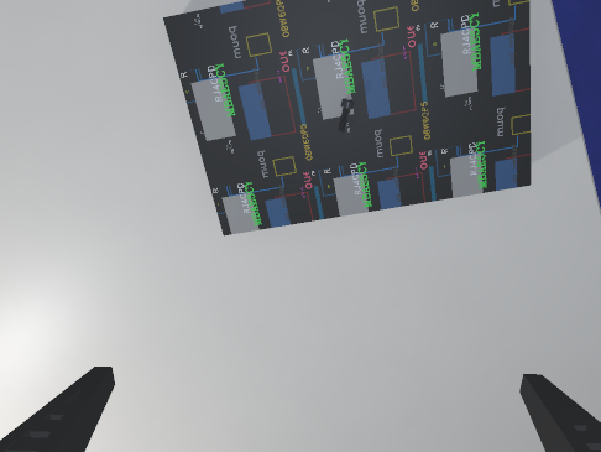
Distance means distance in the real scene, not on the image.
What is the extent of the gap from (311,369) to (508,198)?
0.813ft

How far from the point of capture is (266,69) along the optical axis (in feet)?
1.160

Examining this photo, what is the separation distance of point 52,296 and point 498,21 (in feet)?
1.454

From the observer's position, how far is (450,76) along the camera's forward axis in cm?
35.1

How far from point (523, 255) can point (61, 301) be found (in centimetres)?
42.9

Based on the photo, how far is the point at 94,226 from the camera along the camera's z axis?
44.5 cm

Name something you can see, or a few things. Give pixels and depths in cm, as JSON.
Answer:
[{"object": "bolt", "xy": [345, 113], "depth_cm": 35.7}, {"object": "book", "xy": [398, 77], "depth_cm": 35.3}]

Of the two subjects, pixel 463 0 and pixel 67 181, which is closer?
pixel 463 0

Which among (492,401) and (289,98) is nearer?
(289,98)

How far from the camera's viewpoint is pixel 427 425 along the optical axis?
52.6 centimetres

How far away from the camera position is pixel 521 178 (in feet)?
1.245

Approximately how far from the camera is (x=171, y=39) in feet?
1.139

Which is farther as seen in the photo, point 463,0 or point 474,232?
point 474,232

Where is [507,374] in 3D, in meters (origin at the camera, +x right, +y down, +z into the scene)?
(0.206, 0.147, 0.496)

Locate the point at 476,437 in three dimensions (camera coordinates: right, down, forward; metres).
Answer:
(0.187, 0.225, 0.531)

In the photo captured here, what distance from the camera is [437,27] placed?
339 mm

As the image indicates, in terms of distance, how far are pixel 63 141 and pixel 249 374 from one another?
0.910 ft

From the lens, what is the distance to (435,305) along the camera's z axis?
0.467 m
